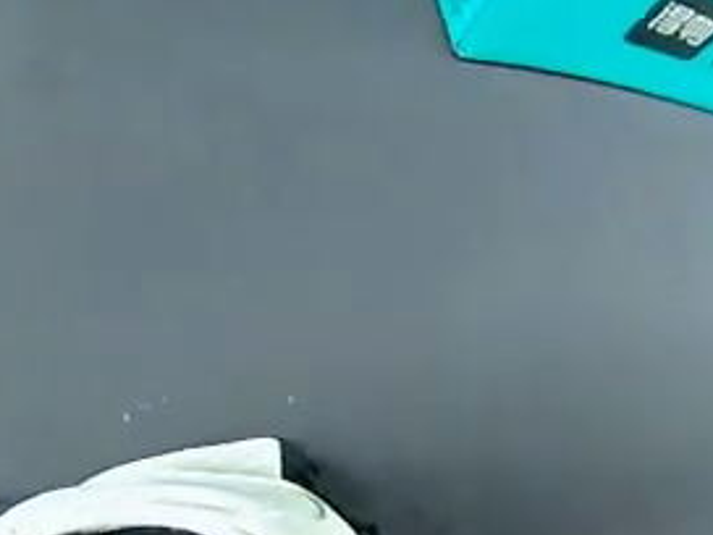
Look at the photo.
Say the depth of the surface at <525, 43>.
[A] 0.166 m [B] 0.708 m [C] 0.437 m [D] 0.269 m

[D]

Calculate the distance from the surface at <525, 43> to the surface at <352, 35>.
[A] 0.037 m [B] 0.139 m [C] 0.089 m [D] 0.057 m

[C]

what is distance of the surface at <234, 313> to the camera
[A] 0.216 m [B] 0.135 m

[A]

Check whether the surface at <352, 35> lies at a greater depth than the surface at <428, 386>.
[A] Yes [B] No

[A]

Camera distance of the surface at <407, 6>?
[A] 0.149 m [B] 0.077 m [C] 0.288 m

[C]

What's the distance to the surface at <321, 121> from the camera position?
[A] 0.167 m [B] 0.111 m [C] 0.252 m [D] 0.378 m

[C]

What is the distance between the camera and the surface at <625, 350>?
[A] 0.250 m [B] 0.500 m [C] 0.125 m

[A]

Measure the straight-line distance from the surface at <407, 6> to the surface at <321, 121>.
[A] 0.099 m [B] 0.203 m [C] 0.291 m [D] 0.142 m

[A]

